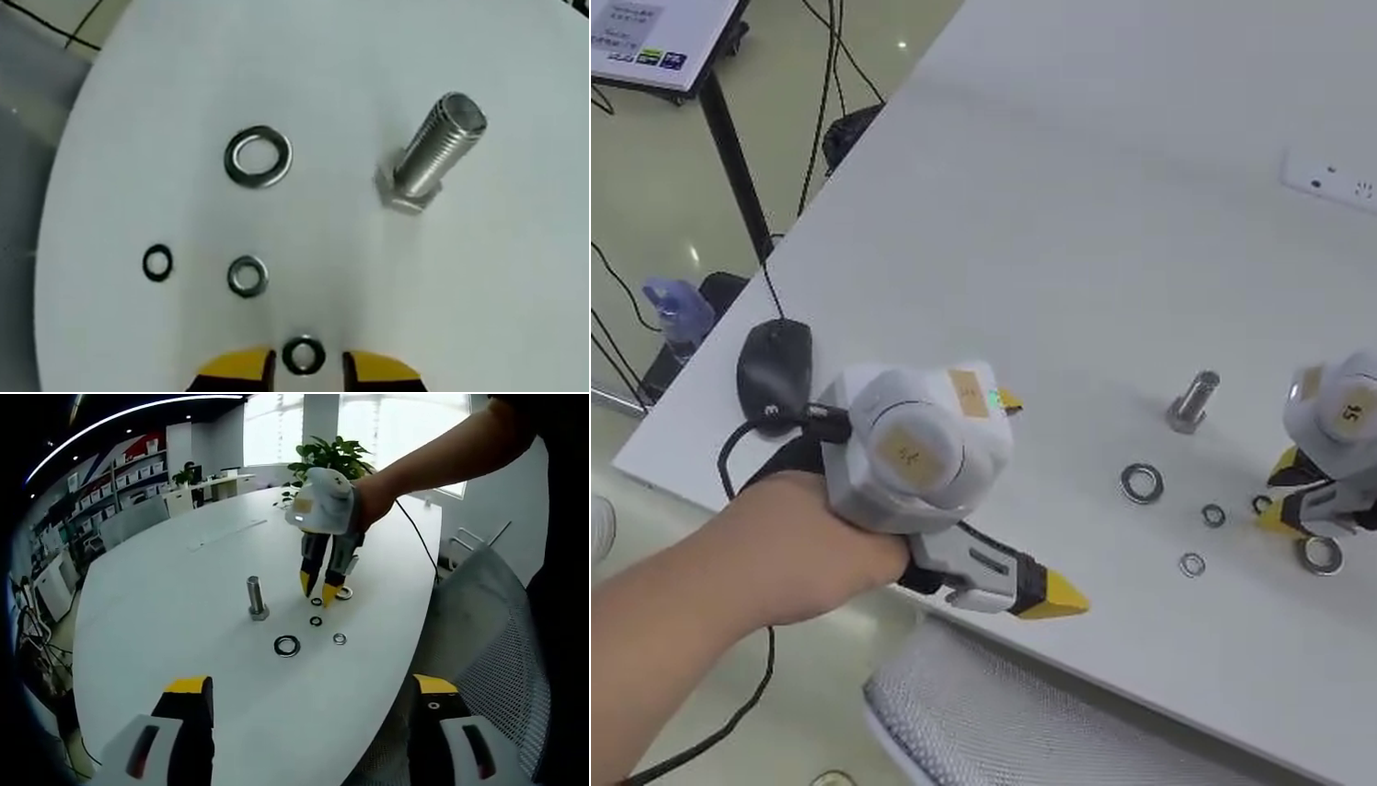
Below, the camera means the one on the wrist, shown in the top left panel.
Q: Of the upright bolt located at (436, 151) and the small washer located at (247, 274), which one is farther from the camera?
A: small washer
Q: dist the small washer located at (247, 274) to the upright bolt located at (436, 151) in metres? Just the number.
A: 0.094
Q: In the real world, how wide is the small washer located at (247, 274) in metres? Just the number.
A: 0.019
